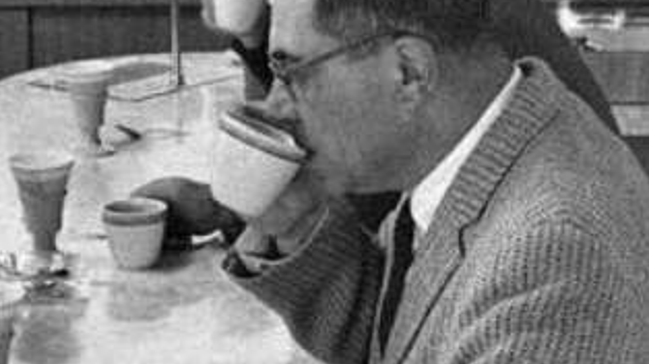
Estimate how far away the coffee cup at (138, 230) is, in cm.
324.8
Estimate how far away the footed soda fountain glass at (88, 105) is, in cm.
408.2
